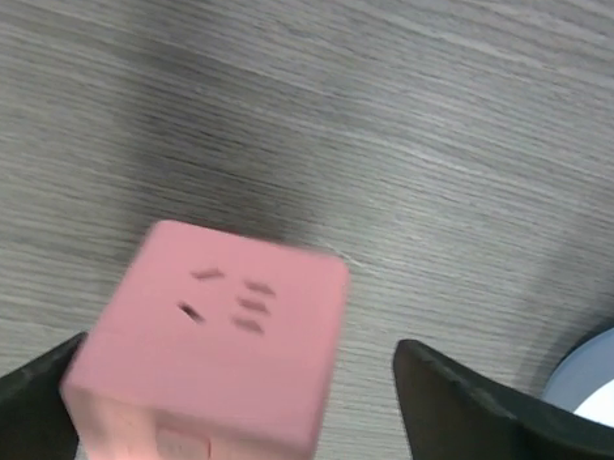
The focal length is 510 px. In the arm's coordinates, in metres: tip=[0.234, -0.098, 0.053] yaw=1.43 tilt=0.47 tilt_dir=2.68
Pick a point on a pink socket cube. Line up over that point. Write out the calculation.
Pink socket cube: at (213, 375)
Spot straight below the gripper: (249, 349)
Error right in the image ≈ -0.012 m
Error up in the image ≈ 0.014 m (measured in the arm's xy plane; from this camera angle, the point appears below the landing spot)
Image right, in the arm's axes = (cos(yaw), sin(yaw)) = (cos(1.43), sin(1.43)) = (0.140, 0.990)
Image up, in the arm's axes = (-sin(yaw), cos(yaw)) = (-0.990, 0.140)
Move = error right × image right + error up × image up = -0.012 × (0.140, 0.990) + 0.014 × (-0.990, 0.140) = (-0.016, -0.010) m
Target = tip + move = (0.234, -0.098) + (-0.016, -0.010) = (0.218, -0.108) m
Distance to move = √((-0.016)² + (-0.010)²) = 0.019 m
Lined up to begin with (within 0.02 m)? 0.019 < 0.02, so yes
